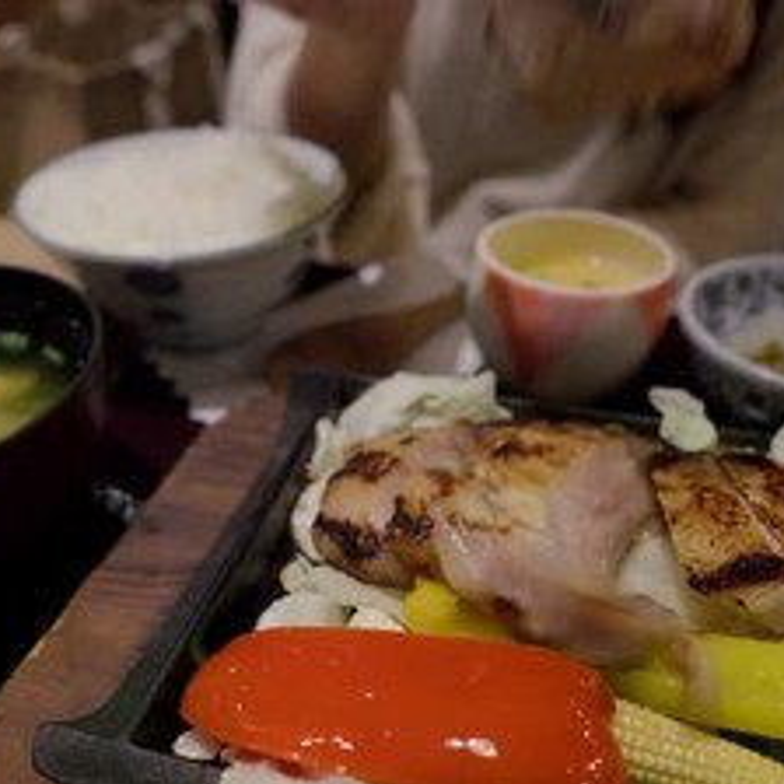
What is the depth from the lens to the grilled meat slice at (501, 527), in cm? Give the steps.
Opposite edges: (311, 524), (655, 522)
Physical size across the view ≈ 7.7 cm
Apparent size = √((655 - 311)² + (524 - 522)²) = 344 px
Focal length ≈ 1090 px
Distance from the camera = focal length × physical size / apparent size = 1090 × 7.7 / 344 = 24.4 cm
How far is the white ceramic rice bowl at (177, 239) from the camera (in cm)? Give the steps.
Opposite edges: (10, 207), (344, 207)
Physical size across the view ≈ 11.7 cm
Apparent size = 344 - 10 = 334 px
Distance from the camera = focal length × physical size / apparent size = 1090 × 11.7 / 334 = 38.2 cm
